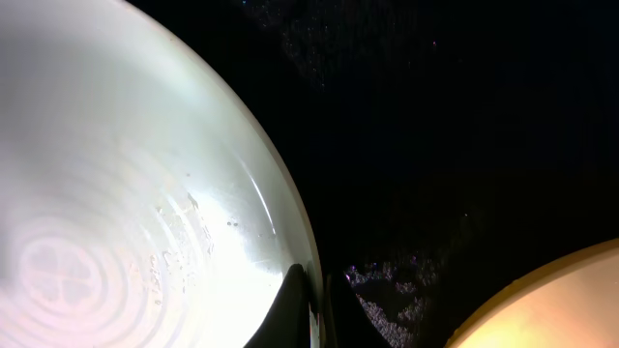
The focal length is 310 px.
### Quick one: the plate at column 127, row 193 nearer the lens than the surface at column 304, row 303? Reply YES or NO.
NO.

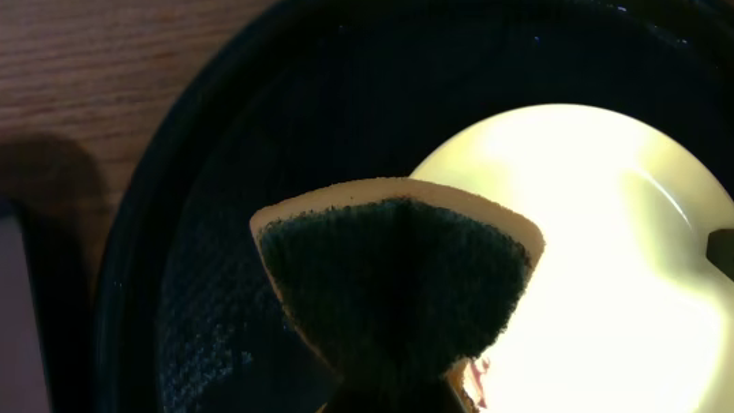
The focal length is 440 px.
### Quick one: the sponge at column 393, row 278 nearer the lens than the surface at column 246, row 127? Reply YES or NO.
YES.

